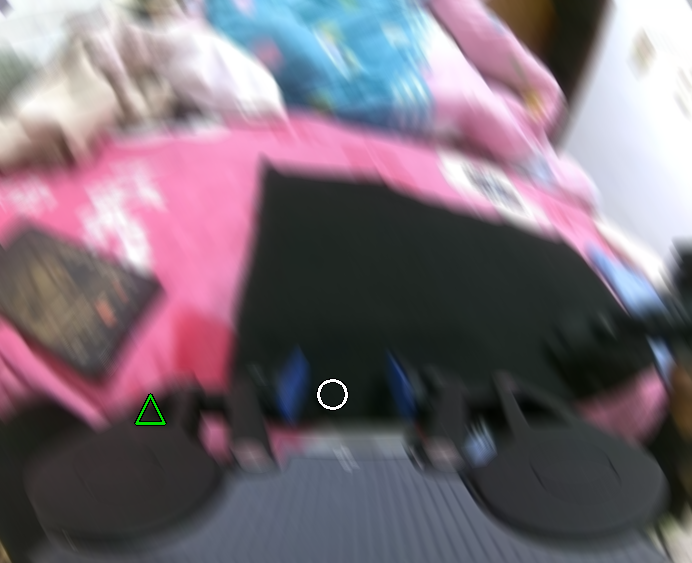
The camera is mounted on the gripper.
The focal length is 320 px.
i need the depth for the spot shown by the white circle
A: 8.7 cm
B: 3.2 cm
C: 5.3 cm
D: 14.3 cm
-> D
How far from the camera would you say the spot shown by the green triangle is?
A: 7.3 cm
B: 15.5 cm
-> A
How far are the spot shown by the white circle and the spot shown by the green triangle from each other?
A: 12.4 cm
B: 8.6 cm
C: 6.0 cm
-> B
